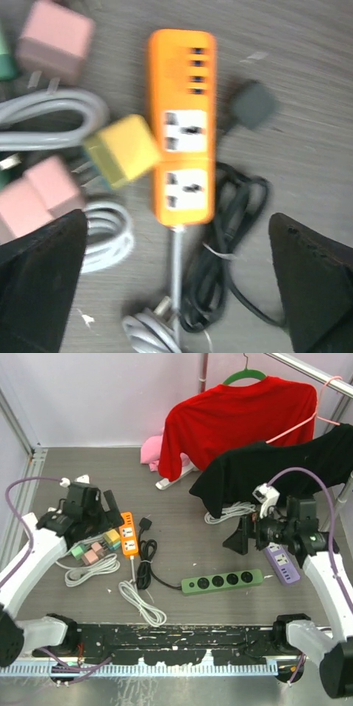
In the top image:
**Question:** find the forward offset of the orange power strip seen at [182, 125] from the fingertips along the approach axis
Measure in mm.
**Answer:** Around 115 mm.

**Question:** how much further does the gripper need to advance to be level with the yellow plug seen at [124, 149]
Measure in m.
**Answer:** Around 0.083 m.

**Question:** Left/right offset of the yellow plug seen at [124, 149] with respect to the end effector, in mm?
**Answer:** Left 39 mm.

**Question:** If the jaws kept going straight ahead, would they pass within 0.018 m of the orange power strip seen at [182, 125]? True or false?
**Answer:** False.

